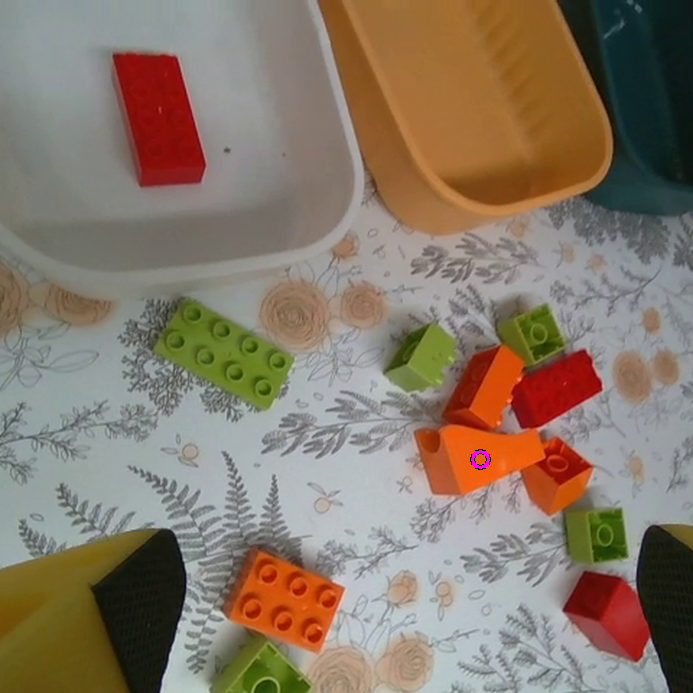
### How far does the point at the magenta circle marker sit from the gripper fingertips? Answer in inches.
8.8

